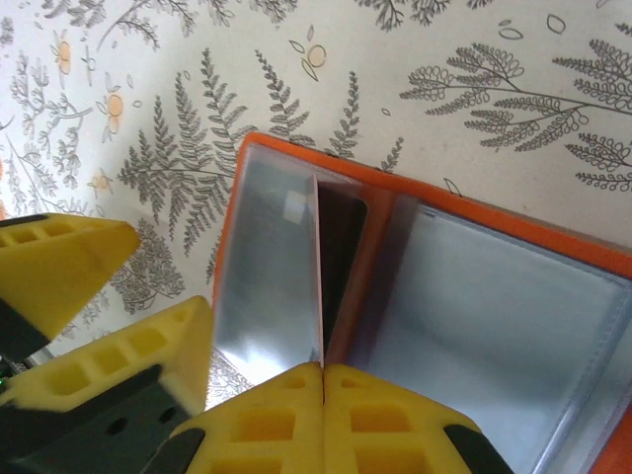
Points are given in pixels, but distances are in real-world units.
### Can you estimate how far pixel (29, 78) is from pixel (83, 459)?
0.251 m

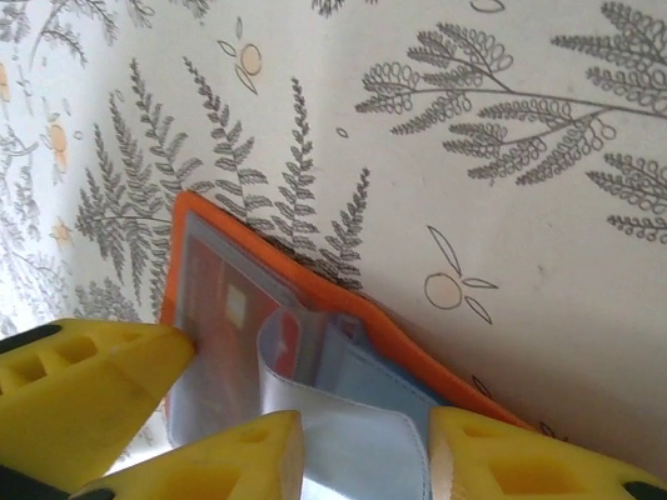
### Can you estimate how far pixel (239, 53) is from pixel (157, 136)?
0.049 m

